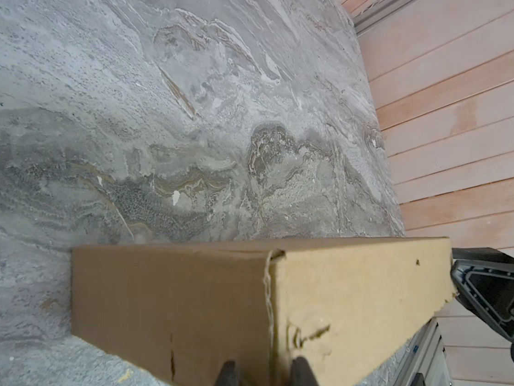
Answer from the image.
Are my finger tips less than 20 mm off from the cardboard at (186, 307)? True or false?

false

